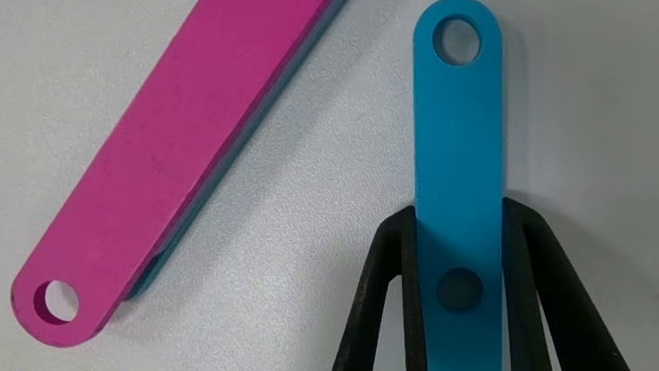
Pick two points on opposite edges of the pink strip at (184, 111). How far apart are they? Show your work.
Actual size ≈ 2.0 cm
Edge pixels: (144, 83), (231, 144)
Size in the image = sqrt((231 - 144)^2 + (144 - 83)^2) = 106 px
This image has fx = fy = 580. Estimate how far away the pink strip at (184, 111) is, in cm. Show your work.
Distance = focal length * actual size / size in the image = 580 * 2.0 / 106 = 10.9 cm
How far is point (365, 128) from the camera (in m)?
0.125
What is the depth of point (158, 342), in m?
0.131
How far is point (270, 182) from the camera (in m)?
0.126
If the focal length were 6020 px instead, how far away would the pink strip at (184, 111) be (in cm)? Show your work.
Distance = focal length * actual size / size in the image = 6020 * 2.0 / 106 = 113.6 cm
